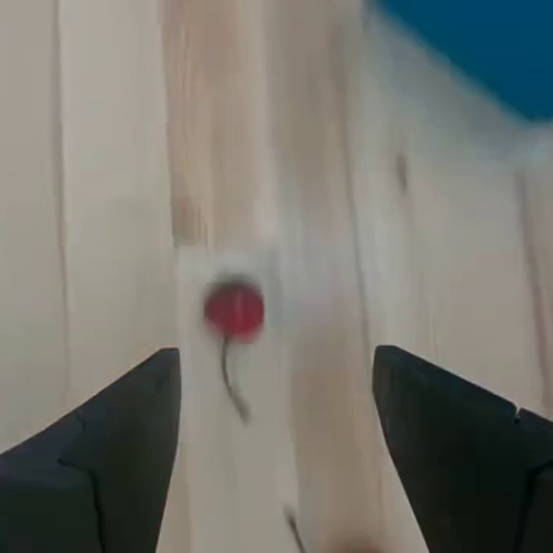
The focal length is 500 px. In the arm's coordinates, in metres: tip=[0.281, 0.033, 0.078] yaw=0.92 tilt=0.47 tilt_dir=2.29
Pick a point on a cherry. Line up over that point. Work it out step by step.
Cherry: at (234, 309)
Going straight down, the gripper lands at: (233, 346)
Offset right in the picture: about -0.002 m
Offset up in the picture: about 0.015 m
Picture right, in the arm's axes = (cos(yaw), sin(yaw)) = (cos(0.92), sin(0.92)) = (0.606, 0.796)
Picture up, in the arm's axes = (-sin(yaw), cos(yaw)) = (-0.796, 0.606)
Move = offset right * picture right + offset up * picture up = -0.002 * (0.606, 0.796) + 0.015 * (-0.796, 0.606) = (-0.013, 0.007) m
Goal = tip + move = (0.281, 0.033) + (-0.013, 0.007) = (0.268, 0.040) m
Distance to move = sqrt((-0.013)^2 + 0.007^2) = 0.015 m
Lined up already (within 0.02 m)? 0.015 < 0.02, so yes
